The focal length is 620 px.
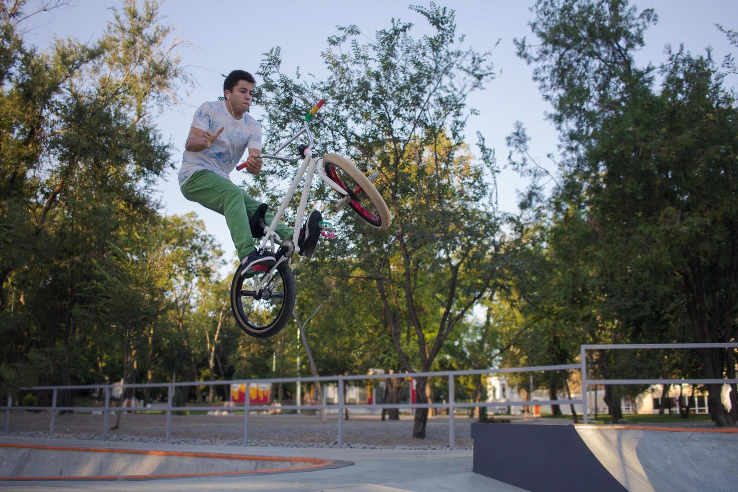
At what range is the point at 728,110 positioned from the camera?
15508 mm

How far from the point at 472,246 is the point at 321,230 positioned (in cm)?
1072

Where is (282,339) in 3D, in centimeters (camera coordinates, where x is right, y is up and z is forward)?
(-505, -549, 3656)

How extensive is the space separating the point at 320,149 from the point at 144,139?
9668 millimetres

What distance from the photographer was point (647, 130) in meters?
15.4

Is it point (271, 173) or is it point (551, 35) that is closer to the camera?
point (271, 173)

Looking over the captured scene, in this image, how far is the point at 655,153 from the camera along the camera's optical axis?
1513 cm

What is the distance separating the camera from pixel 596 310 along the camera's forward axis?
23078 mm

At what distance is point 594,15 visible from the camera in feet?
60.8

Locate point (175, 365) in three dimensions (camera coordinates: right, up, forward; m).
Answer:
(-15.43, -9.51, 49.69)

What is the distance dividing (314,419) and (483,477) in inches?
1076

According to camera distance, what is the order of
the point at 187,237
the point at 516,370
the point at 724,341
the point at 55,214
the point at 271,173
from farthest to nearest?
1. the point at 187,237
2. the point at 55,214
3. the point at 724,341
4. the point at 271,173
5. the point at 516,370

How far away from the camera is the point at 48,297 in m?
22.3

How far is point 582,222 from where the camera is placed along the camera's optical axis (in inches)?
666

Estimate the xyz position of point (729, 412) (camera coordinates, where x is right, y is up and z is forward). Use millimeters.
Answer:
(10834, -5014, 18719)

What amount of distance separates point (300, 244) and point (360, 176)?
857 millimetres

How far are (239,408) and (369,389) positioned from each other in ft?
126

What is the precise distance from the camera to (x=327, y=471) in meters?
7.03

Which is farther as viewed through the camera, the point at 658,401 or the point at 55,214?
the point at 658,401

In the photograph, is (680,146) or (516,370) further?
(680,146)

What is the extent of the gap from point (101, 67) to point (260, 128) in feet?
66.3

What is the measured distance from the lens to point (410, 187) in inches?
604

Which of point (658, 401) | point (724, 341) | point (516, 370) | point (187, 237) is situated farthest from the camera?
point (658, 401)
